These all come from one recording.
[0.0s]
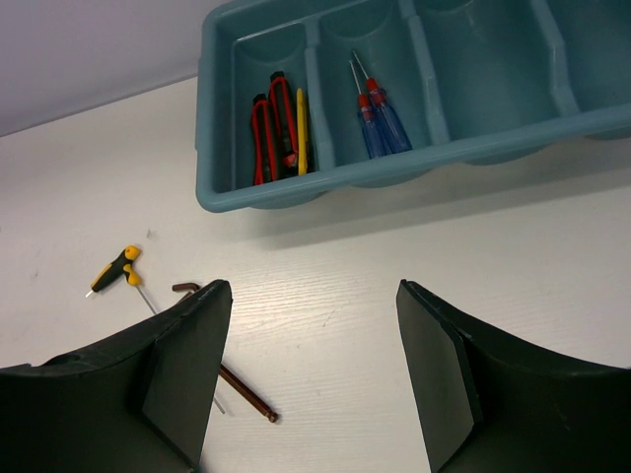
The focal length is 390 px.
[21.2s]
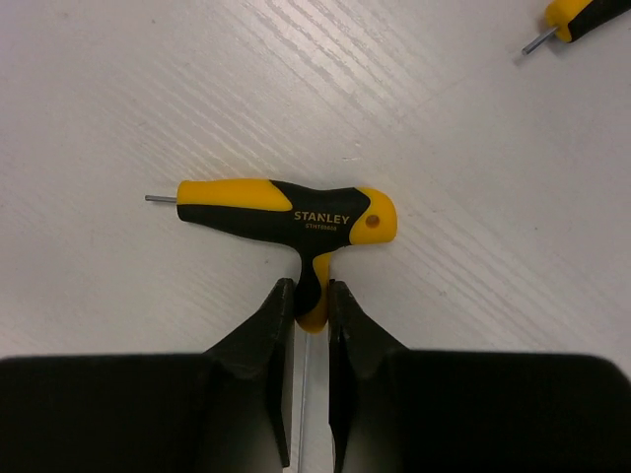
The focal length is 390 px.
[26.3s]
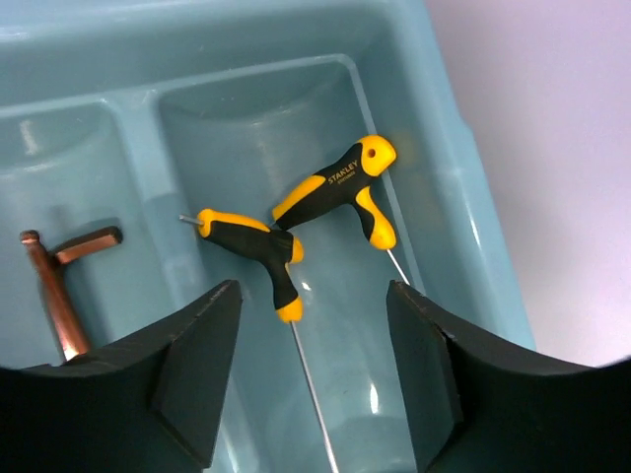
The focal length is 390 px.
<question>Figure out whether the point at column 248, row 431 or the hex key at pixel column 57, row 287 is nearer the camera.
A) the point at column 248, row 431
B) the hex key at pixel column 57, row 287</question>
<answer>A</answer>
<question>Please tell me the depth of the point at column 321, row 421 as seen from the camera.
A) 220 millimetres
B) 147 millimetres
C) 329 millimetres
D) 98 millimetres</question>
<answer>A</answer>
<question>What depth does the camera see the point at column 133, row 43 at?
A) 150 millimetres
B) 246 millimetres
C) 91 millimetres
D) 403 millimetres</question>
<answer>A</answer>
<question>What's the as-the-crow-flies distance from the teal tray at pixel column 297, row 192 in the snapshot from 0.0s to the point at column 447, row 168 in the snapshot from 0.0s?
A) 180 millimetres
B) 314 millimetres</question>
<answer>A</answer>
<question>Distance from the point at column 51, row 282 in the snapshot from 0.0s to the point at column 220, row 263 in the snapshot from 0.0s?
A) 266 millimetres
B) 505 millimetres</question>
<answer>A</answer>
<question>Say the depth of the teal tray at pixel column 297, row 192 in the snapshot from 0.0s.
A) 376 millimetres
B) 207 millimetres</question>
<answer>A</answer>
